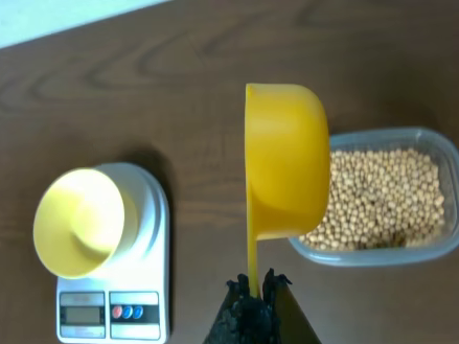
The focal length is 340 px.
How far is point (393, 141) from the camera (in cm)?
31.6
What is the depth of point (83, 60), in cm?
53.0
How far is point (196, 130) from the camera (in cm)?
44.9
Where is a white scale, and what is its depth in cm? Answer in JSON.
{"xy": [113, 303], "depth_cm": 40.4}
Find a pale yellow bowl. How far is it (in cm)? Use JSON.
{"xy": [78, 221], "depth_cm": 41.8}
